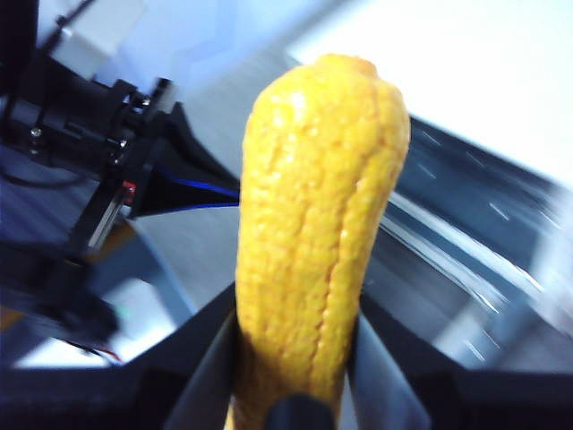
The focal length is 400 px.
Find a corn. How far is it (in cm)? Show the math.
Location: (313, 233)
Edges: (238, 239), (372, 247)
Apparent span = sqrt((372 - 238)^2 + (247 - 239)^2) = 134 px
Actual span: about 3.1 cm
Depth = focal length * actual span / apparent span = 400 * 3.1 / 134 = 9.3 cm
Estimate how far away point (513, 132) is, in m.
0.294
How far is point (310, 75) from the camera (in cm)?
8.4
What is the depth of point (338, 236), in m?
0.088
